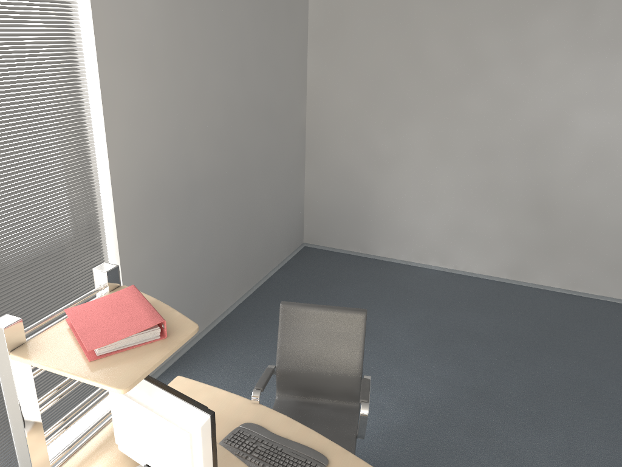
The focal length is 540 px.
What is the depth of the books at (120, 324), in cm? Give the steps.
Edges: (75, 337), (155, 308)
True size ≈ 30.0 cm
Size in the image = √((155 − 75)² + (337 − 308)²) = 85 px
Distance = focal length × true size ÷ size in the image = 540 × 30.0 ÷ 85 = 190.6 cm
